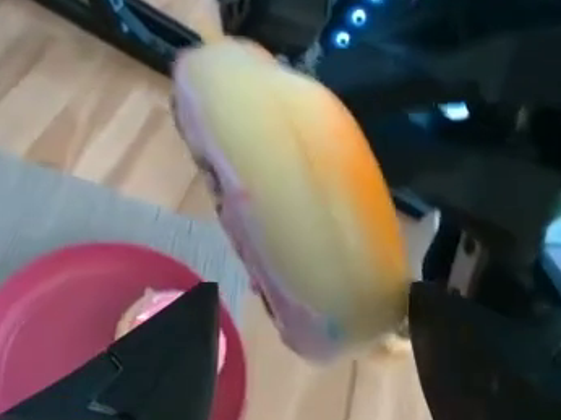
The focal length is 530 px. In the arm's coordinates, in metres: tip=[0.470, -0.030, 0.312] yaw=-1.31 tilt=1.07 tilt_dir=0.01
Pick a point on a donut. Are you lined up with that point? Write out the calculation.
Donut: at (287, 175)
Going straight down, the gripper lands at: (326, 310)
Offset right in the picture ~ -0.017 m
Offset up in the picture ~ 0.018 m
Picture right, in the arm's axes = (cos(yaw), sin(yaw)) = (cos(-1.31), sin(-1.31)) = (0.258, -0.966)
Picture up, in the arm's axes = (-sin(yaw), cos(yaw)) = (0.966, 0.258)
Move = offset right * picture right + offset up * picture up = -0.017 * (0.258, -0.966) + 0.018 * (0.966, 0.258) = (0.013, 0.021) m
Target = tip + move = (0.470, -0.030) + (0.013, 0.021) = (0.483, -0.009) m
Distance to move = sqrt(0.013**2 + 0.021**2) = 0.025 m
Lined up (within 0.02 m)? 0.025 >= 0.02, so no
